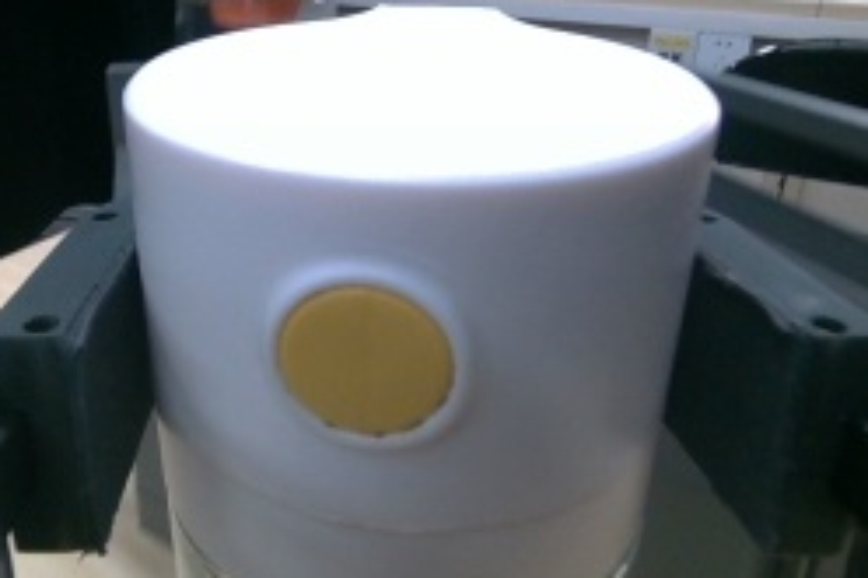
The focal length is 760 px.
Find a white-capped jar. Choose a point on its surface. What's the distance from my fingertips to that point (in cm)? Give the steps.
Where the fingertips would meet: pixel (387, 241), depth: about 11.2 cm
White-capped jar: pixel (418, 303), depth: about 6.2 cm
Ahead = object depth - fingertip depth = 6.2 - 11.2 = -5.0 cm
Right of the fingertips: about -0.1 cm
Down from the fingertips: about 0.2 cm
Total distance = sqrt(ahead^2 + right^2 + down^2) = sqrt((-5.0)^2 + (-0.1)^2 + 0.2^2) = 5.0 cm
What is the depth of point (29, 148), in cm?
162.0
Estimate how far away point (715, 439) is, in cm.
8.1
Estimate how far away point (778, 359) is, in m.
0.072
